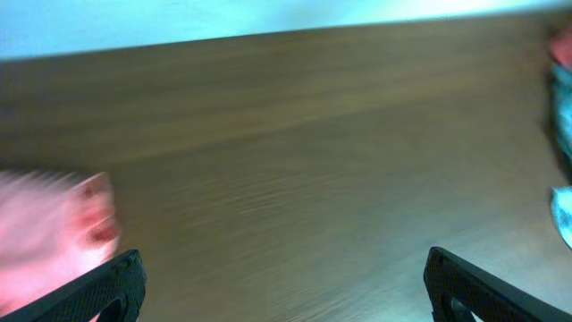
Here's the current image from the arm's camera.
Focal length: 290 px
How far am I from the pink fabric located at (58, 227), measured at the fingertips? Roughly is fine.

0.27 m

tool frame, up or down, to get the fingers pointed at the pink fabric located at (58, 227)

down

